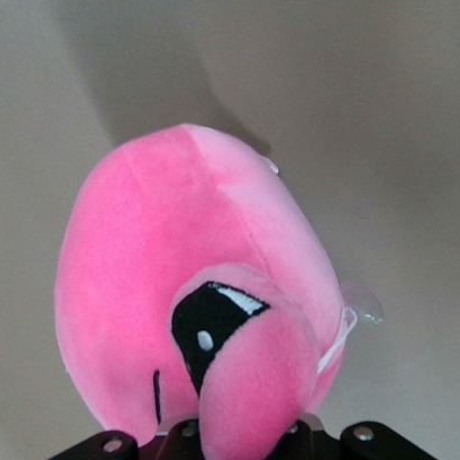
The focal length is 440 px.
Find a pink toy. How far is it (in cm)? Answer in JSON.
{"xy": [199, 302], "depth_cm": 15.9}
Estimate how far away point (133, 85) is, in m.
0.449
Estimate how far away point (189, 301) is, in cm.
16.2
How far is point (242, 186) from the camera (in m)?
0.194
